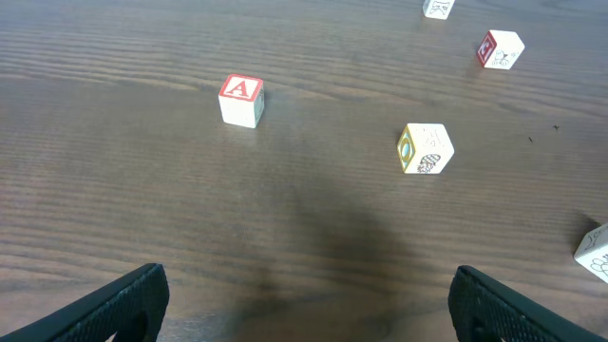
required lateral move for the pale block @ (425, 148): right
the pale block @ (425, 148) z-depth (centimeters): 23.0
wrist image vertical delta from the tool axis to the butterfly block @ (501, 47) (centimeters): up 4.7
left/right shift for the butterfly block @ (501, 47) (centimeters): right 20.7
